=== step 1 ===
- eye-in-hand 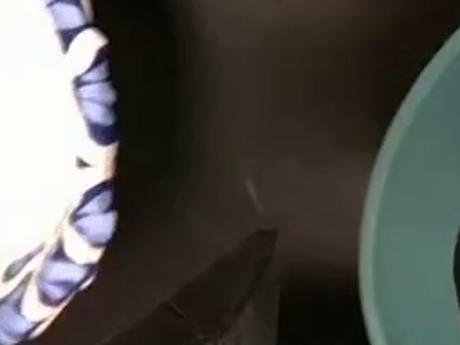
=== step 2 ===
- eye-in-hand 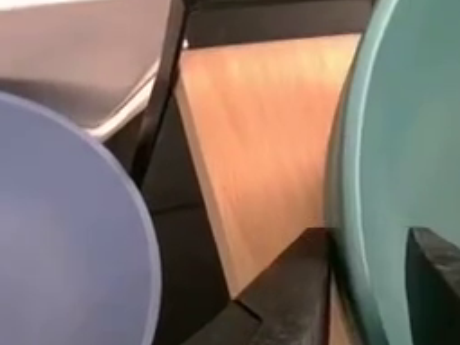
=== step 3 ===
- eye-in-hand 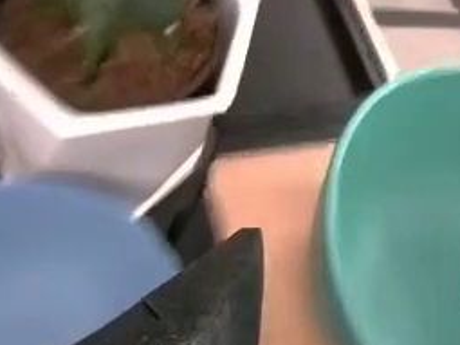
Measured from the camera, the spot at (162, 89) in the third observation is 281 mm away.
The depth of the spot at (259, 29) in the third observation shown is 479 mm.
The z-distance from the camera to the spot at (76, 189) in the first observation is 190 mm.
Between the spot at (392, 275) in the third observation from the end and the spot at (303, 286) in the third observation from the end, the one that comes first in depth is the spot at (392, 275) in the third observation from the end.
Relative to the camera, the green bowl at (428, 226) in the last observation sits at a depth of 236 mm.
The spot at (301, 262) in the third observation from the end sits 213 mm from the camera.
